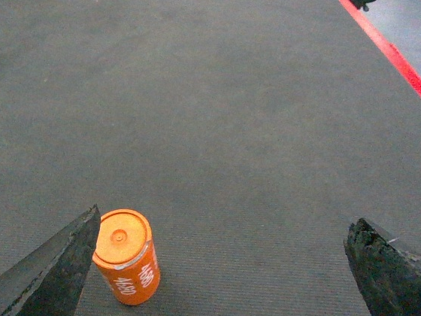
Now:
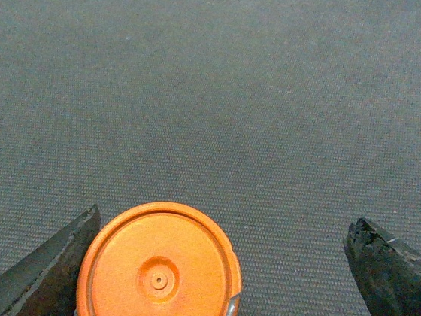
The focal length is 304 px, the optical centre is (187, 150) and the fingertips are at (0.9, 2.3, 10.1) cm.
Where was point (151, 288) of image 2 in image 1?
[115, 240]
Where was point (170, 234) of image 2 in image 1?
[124, 220]
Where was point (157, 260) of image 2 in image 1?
[118, 230]
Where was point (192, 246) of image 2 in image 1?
[133, 224]
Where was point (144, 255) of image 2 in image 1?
[113, 228]
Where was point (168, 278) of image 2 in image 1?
[122, 236]
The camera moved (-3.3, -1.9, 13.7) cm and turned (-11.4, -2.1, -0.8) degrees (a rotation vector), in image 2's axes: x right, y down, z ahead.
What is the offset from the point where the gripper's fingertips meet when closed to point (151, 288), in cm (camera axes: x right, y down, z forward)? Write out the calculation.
Same point in image 1: (115, 240)
Lens distortion: small
With the camera's turn undone = (115, 240) rotated by (11.4, 2.1, 0.8) degrees = (128, 176)
Shift in y = 176 - 288 = -112 px
Pixels from centre = 176 - 150 = 26 px
Depth = (focal length * move down - pixels from centre * move ahead) / shift = (304 * (-1.9) - 26 * 13.7) / (-112) = (-577.6 - 356.2) / (-112) = -933.8 / (-112) = 8.3 cm
Right of the camera = (x - centre x) * depth / focal length = (151 - 187) * 8.3 / 304 = -1.0 cm
Down from the camera = (y - centre y) * depth / focal length = (288 - 150) * 8.3 / 304 = 3.8 cm
Offset = (right, down, depth) - fingertips = (-1.0, 3.8, 8.3) - (0.9, 2.3, 10.1) = (-1.9, 1.5, -1.8) cm
Is that point where the fingertips would close? yes
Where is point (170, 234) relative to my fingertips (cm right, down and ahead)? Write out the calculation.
Same point in image 1: (124, 220)
Lens distortion: small
With the camera's turn undone = (124, 220) rotated by (11.4, 2.1, 0.8) degrees = (136, 157)
Shift in y = 157 - 234 = -77 px
Pixels from centre = 157 - 150 = 7 px
Depth = (focal length * move down - pixels from centre * move ahead) / shift = (304 * (-1.9) - 7 * 13.7) / (-77) = (-577.6 - 95.9) / (-77) = -673.5 / (-77) = 8.7 cm
Right of the camera = (x - centre x) * depth / focal length = (170 - 187) * 8.7 / 304 = -0.5 cm
Down from the camera = (y - centre y) * depth / focal length = (234 - 150) * 8.7 / 304 = 2.4 cm
Offset = (right, down, depth) - fingertips = (-0.5, 2.4, 8.7) - (0.9, 2.3, 10.1) = (-1.4, 0.1, -1.4) cm
Is that point where the fingertips would close? yes
